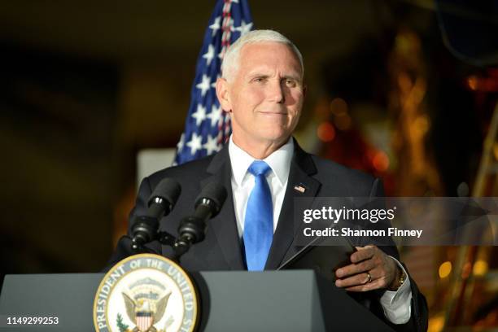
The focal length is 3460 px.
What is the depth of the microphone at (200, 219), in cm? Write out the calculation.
Edges: (220, 183), (174, 260)
True span across the line of sight ≈ 15.2 cm
Apparent span = √((220 - 174)² + (260 - 183)²) = 90 px
Distance from the camera = focal length × true span / apparent span = 3460 × 15.2 / 90 = 584.4 cm
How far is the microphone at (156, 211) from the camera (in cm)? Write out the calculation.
Edges: (173, 179), (133, 249)
True span across the line of sight ≈ 13.8 cm
Apparent span = √((173 - 133)² + (249 - 179)²) = 81 px
Distance from the camera = focal length × true span / apparent span = 3460 × 13.8 / 81 = 589.5 cm
